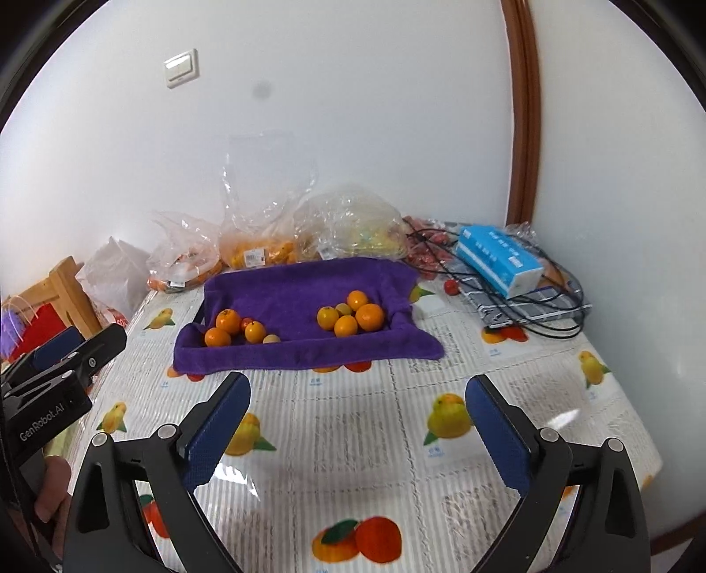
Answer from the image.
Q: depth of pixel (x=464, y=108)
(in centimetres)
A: Around 48.0 centimeters
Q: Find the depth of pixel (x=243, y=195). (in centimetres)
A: Around 37.6 centimeters
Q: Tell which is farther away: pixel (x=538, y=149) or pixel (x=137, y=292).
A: Pixel (x=137, y=292)
